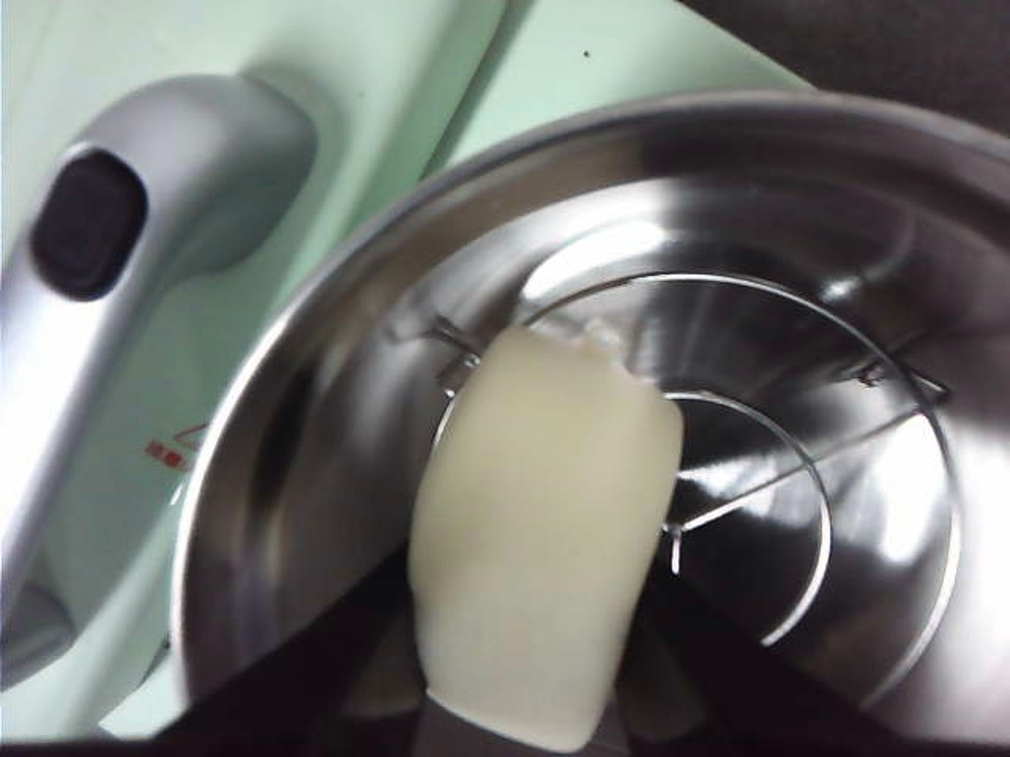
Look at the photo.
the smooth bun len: 56 millimeters.
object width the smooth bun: 32 millimeters.
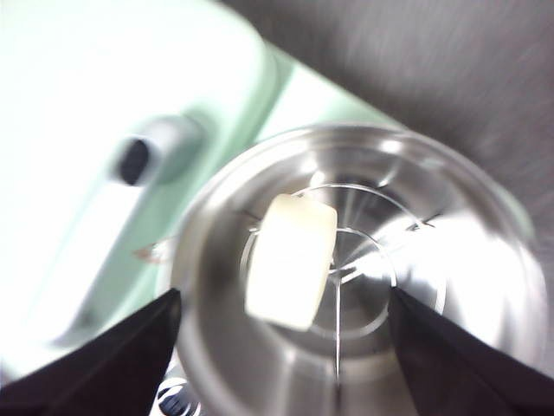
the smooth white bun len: 63 millimeters.
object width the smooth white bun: 37 millimeters.
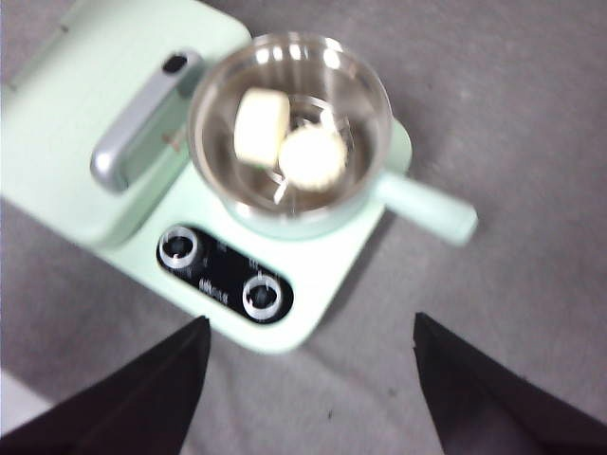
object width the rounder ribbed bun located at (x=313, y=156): 54 millimeters.
